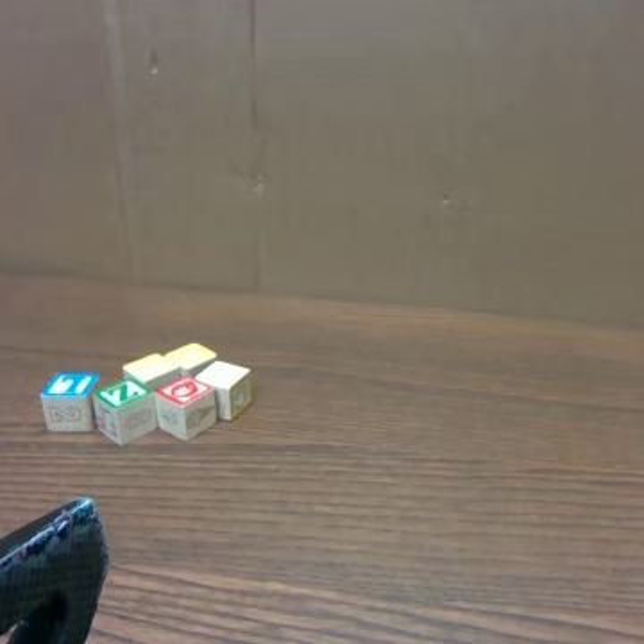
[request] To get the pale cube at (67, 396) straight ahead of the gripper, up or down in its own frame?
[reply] Down
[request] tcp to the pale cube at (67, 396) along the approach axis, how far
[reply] 26.3cm
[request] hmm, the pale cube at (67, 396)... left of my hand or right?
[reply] Left
